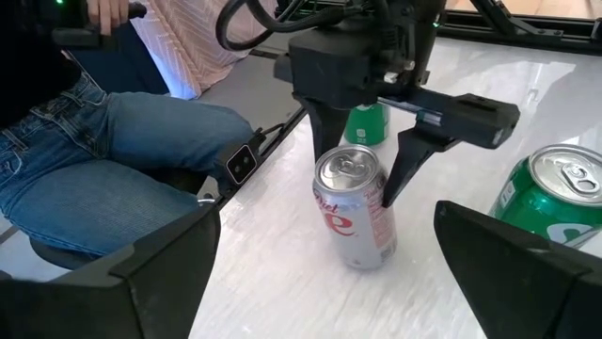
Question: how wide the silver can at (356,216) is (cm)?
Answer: 4.9 cm.

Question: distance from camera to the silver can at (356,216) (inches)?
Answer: 9.8 in.

